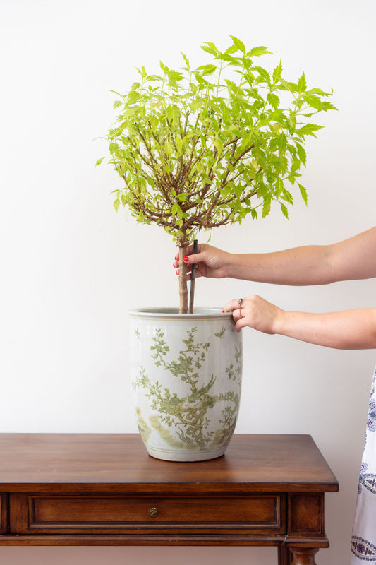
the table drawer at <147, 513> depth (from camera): 1.86 metres.
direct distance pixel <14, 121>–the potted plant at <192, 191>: 0.69 metres.
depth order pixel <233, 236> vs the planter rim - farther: Pixel <233, 236>.
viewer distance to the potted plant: 1.93 metres.
